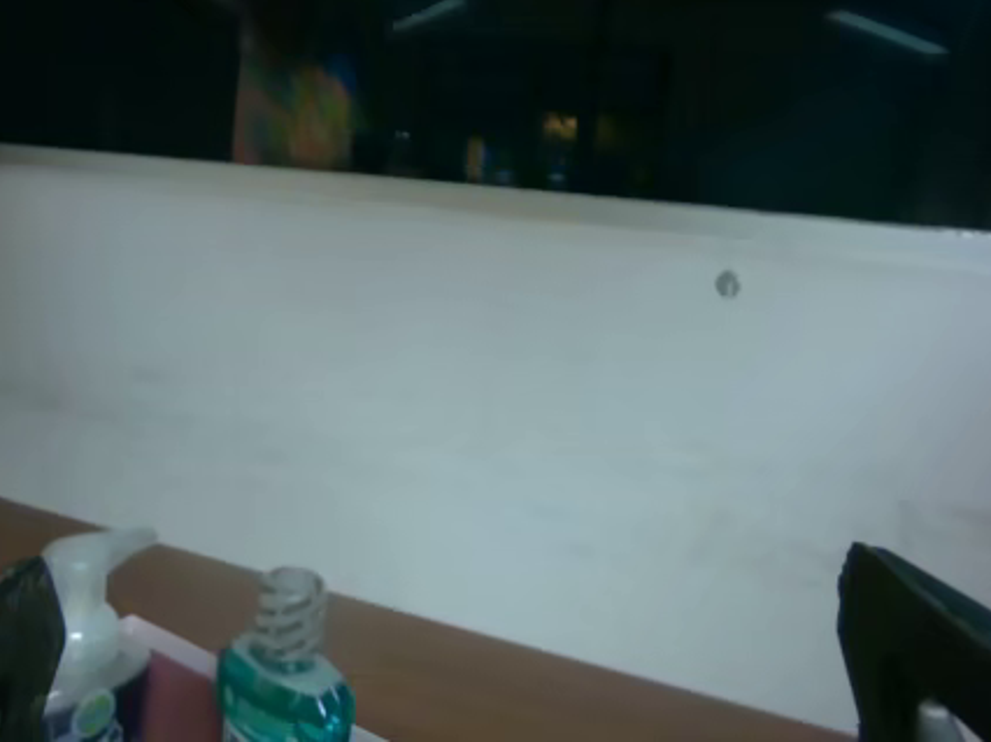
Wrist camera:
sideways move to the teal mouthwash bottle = left by 6.7 centimetres
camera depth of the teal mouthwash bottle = 34.8 centimetres
